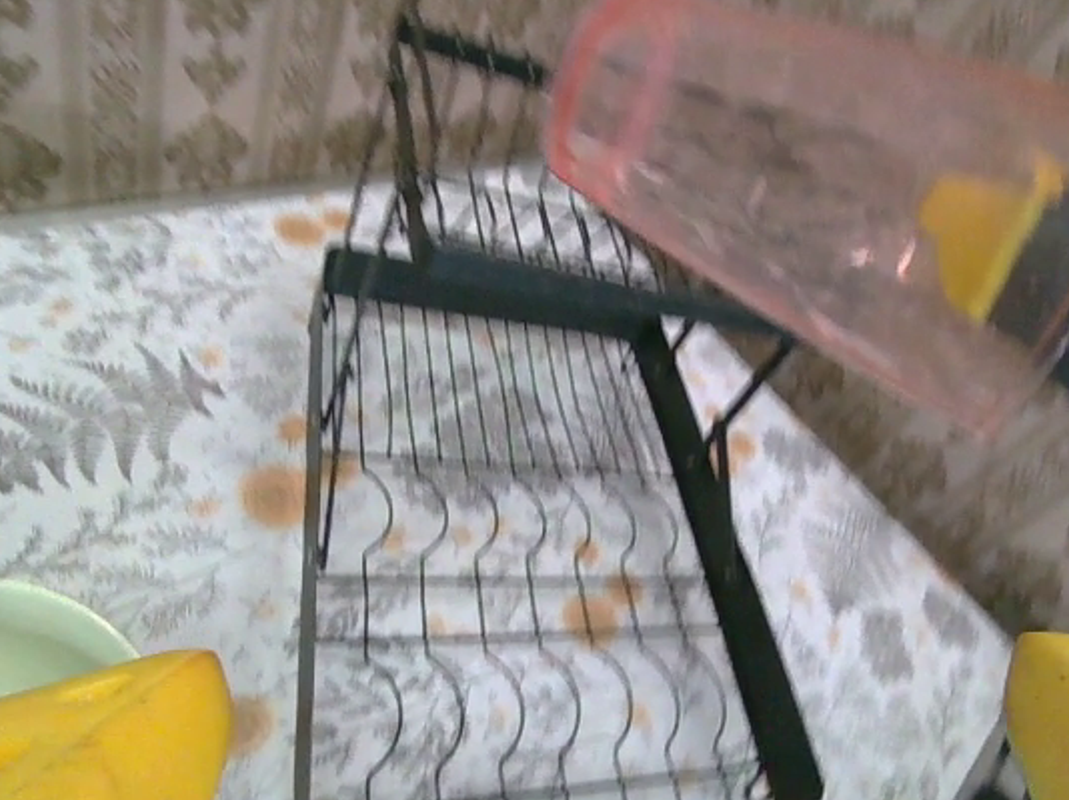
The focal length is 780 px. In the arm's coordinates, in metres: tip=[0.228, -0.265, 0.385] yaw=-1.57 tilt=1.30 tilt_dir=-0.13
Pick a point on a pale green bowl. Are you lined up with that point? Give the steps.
Pale green bowl: pixel (19, 635)
Spot straight below the gripper: below the image
Error right in the image ≈ -0.136 m
Error up in the image ≈ 0.118 m
Image right, in the arm's axes = (cos(yaw), sin(yaw)) = (cos(-1.57), sin(-1.57)) = (0.001, -1.000)
Image up, in the arm's axes = (-sin(yaw), cos(yaw)) = (1.000, 0.001)
Move = error right × image right + error up × image up = -0.136 × (0.001, -1.000) + 0.118 × (1.000, 0.001) = (0.118, 0.136) m
Target = tip + move = (0.228, -0.265) + (0.118, 0.136) = (0.346, -0.129) m
Distance to move = √(0.118² + 0.136²) = 0.180 m
Lined up (within 0.02 m)? 0.180 ≥ 0.02, so no
